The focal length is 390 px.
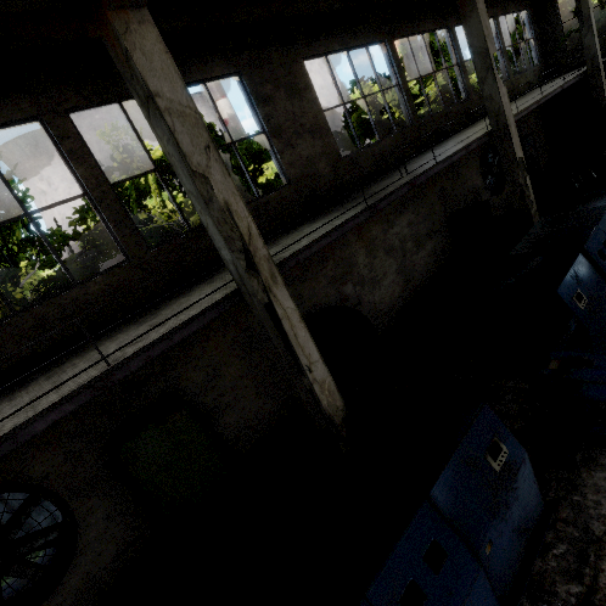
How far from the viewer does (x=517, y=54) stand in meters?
36.2

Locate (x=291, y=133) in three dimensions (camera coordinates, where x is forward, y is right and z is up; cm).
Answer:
(945, -24, 416)

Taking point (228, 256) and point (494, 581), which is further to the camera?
point (228, 256)

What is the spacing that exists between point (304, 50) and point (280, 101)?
1729 millimetres

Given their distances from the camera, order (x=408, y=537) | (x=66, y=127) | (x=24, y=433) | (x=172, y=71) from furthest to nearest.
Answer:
(x=66, y=127)
(x=172, y=71)
(x=24, y=433)
(x=408, y=537)

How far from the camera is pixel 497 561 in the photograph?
4170 millimetres

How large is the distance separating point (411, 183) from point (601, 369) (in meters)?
5.47

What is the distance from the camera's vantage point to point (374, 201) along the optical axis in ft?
25.0

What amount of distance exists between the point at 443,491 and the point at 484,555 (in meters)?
0.80

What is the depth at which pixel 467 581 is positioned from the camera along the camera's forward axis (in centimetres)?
370

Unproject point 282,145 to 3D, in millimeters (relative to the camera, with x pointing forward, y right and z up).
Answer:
(9307, -440, 3798)

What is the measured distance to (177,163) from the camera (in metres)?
5.10

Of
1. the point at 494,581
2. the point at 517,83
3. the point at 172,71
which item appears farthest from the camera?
the point at 517,83

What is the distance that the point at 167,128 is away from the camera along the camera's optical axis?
4.81 m

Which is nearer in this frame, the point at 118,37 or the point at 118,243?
the point at 118,37

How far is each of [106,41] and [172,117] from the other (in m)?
1.13

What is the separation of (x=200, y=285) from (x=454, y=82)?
20296mm

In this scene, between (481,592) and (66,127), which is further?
(66,127)

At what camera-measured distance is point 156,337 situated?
520 cm

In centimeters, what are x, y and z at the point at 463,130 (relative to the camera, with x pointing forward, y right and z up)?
(1371, 594, 638)

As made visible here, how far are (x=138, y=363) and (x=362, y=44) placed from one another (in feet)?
35.3

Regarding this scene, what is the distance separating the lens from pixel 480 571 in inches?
149

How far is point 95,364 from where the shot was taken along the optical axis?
15.7ft
